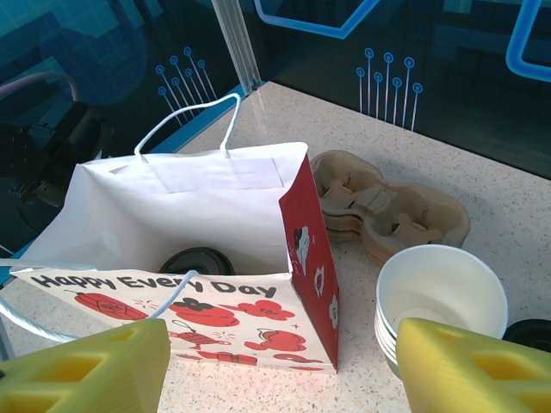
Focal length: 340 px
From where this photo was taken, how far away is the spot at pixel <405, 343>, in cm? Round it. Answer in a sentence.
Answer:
In camera coordinates, the spot at pixel <405, 343> has a depth of 9 cm.
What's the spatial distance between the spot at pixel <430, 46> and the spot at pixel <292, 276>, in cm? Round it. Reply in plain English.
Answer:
Straight-line distance, the spot at pixel <430, 46> to the spot at pixel <292, 276>: 45 cm.
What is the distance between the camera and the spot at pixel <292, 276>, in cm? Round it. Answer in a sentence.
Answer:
From the lens, the spot at pixel <292, 276> is about 19 cm away.
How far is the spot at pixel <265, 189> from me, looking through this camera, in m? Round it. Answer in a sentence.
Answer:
The spot at pixel <265, 189> has a depth from the camera of 0.30 m.
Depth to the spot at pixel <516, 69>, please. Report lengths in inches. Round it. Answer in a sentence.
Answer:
Relative to the camera, the spot at pixel <516, 69> sits at a depth of 16 in.
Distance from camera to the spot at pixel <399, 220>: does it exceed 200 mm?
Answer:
yes
